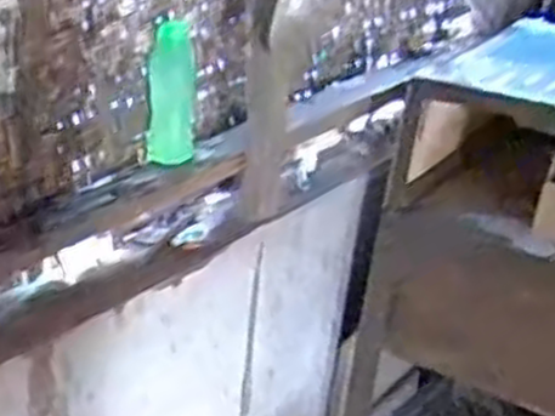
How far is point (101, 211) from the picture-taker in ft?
4.326

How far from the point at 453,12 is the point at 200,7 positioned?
0.732 metres

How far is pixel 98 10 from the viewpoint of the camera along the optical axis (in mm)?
1207

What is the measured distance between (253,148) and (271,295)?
0.290m

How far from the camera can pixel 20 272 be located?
123.0 centimetres

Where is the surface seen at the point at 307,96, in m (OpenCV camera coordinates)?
(0.042, -0.189, 1.709)

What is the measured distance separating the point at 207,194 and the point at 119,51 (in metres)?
0.339

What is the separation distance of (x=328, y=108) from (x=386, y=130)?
0.483 ft

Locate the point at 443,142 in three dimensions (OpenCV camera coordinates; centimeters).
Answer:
(26.5, -10.5, 172.4)

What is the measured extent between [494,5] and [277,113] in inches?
30.26

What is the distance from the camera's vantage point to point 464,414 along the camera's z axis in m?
1.986

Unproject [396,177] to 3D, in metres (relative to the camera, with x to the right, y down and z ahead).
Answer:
(0.184, -0.046, 1.668)

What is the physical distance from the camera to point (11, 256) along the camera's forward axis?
3.971 feet

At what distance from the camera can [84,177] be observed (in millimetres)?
1306

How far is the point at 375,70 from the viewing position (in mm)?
1902

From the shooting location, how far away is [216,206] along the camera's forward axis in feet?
4.811

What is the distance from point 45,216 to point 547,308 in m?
0.797

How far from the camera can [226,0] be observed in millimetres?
1479
